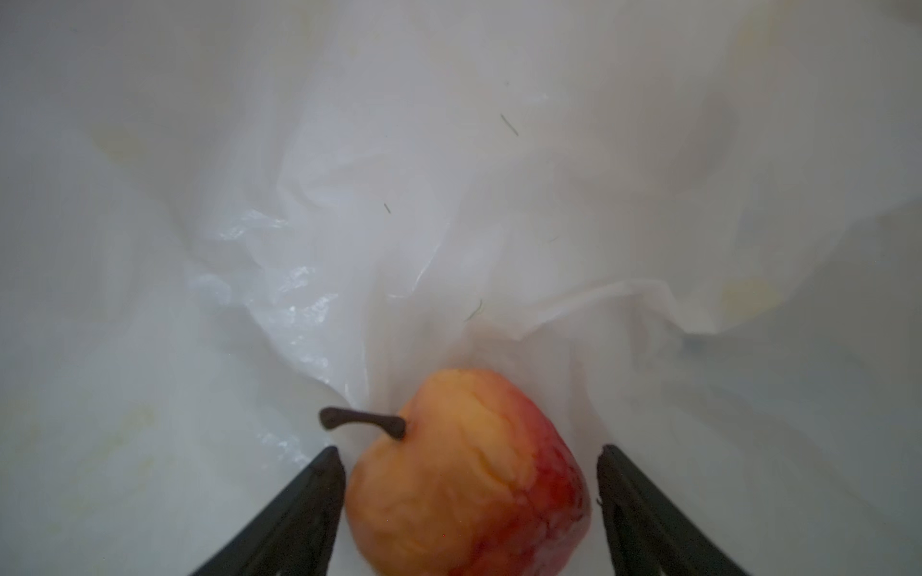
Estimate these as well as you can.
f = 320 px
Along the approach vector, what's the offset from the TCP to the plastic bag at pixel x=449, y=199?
52 millimetres.

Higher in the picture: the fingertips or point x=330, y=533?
The fingertips.

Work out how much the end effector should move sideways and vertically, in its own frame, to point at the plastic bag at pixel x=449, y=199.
6 millimetres left, 60 millimetres up.

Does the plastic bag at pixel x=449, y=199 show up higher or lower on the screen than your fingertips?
Higher.

